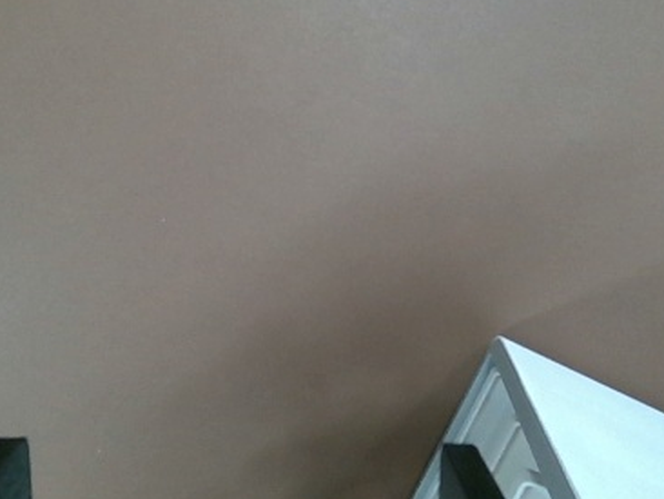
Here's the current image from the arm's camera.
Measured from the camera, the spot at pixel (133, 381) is 48.6 cm away.
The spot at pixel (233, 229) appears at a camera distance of 45.6 cm.
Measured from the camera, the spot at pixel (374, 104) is 43.1 cm away.
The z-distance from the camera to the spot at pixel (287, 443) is 48.6 cm.
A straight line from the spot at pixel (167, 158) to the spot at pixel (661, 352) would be 33.4 cm long.
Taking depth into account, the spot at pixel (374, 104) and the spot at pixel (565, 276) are 15.9 cm apart.
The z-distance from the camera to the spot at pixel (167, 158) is 44.9 cm.
